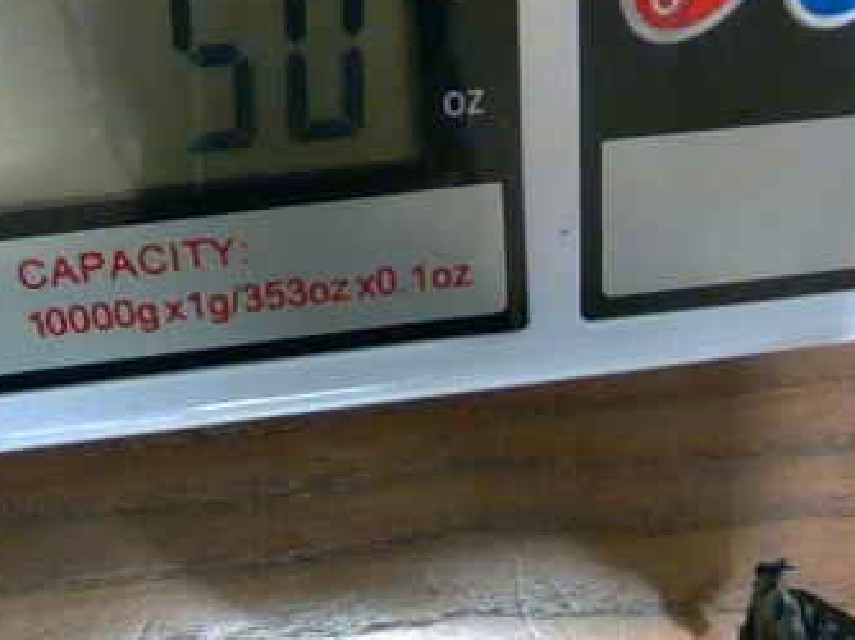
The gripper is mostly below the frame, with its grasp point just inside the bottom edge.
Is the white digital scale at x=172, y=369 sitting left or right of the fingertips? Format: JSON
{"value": "left"}

